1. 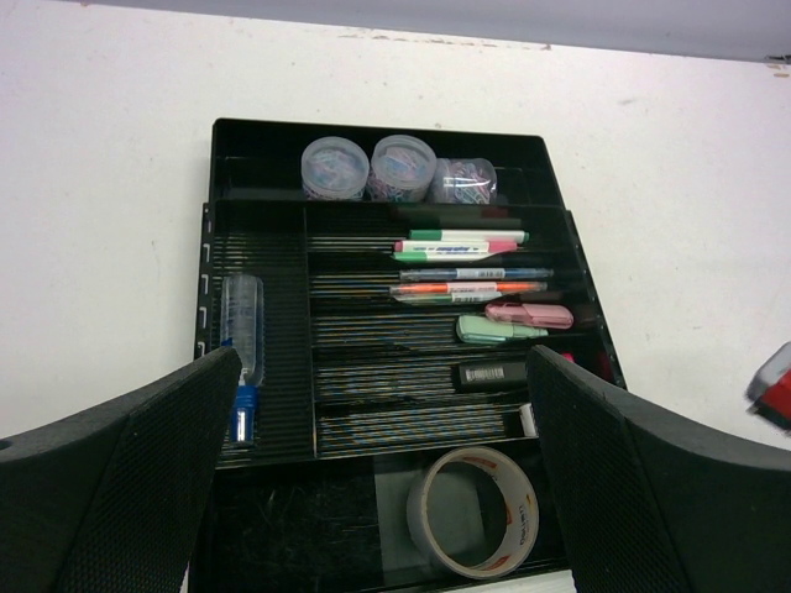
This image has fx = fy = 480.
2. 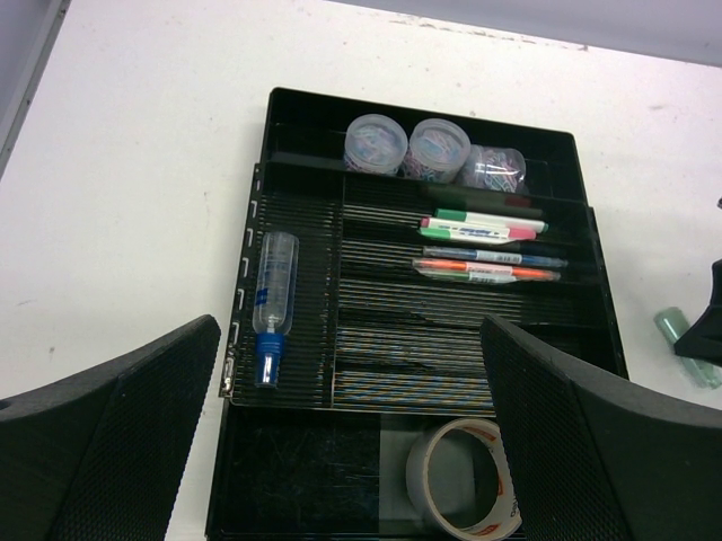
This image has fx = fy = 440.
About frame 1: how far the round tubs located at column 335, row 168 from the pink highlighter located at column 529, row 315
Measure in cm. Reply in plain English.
The 3D distance between the round tubs located at column 335, row 168 and the pink highlighter located at column 529, row 315 comes to 21.6 cm.
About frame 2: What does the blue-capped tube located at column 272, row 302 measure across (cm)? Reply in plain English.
Width-wise, the blue-capped tube located at column 272, row 302 comes in at 3.1 cm.
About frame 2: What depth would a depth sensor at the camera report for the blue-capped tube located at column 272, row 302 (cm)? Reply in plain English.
Measured from the camera, the blue-capped tube located at column 272, row 302 is 36.0 cm away.
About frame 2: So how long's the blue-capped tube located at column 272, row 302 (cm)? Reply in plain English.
The longest measurement of the blue-capped tube located at column 272, row 302 is around 13.2 cm.
